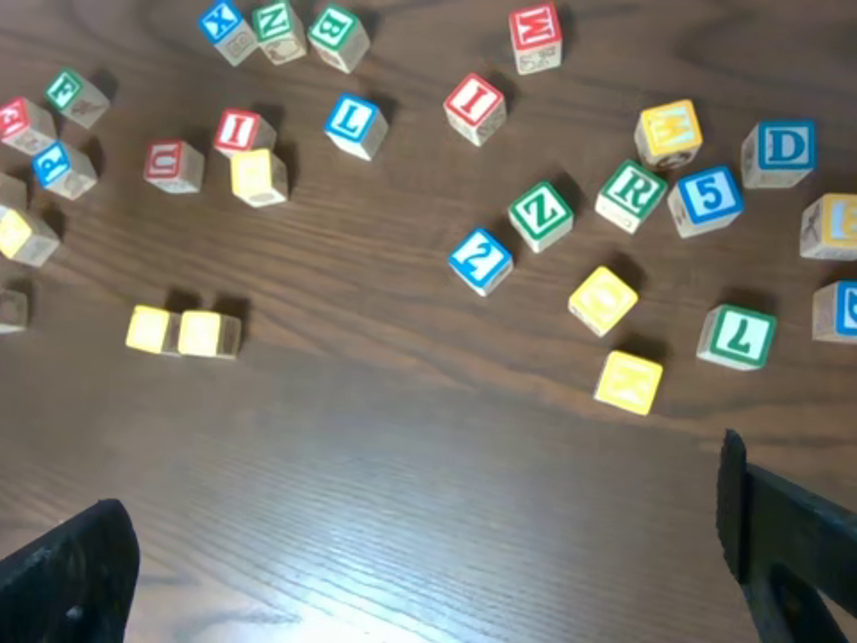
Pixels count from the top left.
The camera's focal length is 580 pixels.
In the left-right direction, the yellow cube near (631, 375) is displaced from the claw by thirteen centimetres right.
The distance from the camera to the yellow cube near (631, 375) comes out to thirty-four centimetres.
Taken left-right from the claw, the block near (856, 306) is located twenty-five centimetres right.
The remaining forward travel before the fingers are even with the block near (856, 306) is twenty-two centimetres.
